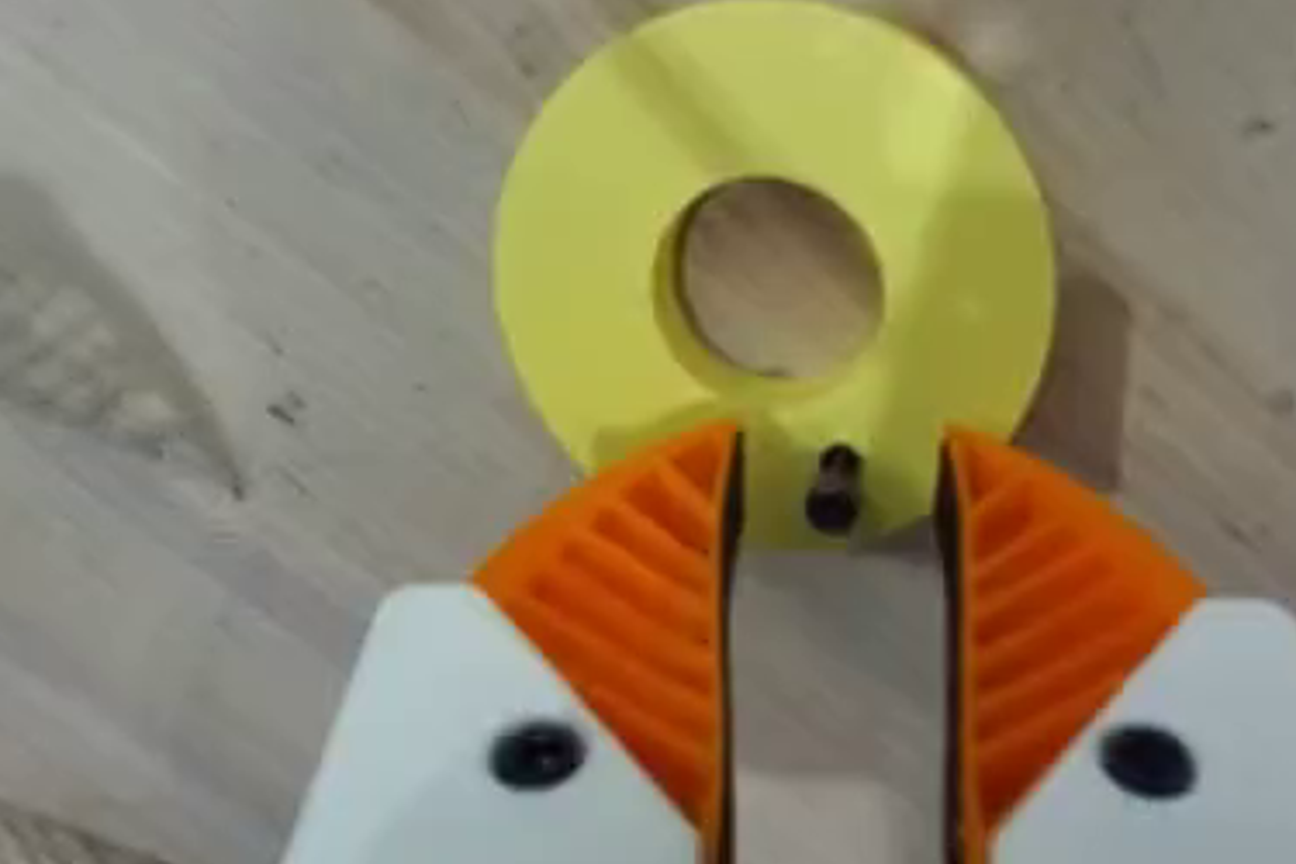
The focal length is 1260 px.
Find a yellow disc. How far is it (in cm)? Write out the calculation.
Position in the image: (748, 88)
Opposite edges: (522, 149), (1036, 379)
Size in the image = √((1036 - 522)² + (379 - 149)²) = 563 px
True size ≈ 9.0 cm
Depth = focal length · true size / size in the image = 1260 · 9.0 / 563 = 20.1 cm
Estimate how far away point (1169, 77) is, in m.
0.200
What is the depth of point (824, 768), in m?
0.248
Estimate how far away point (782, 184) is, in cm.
21.1
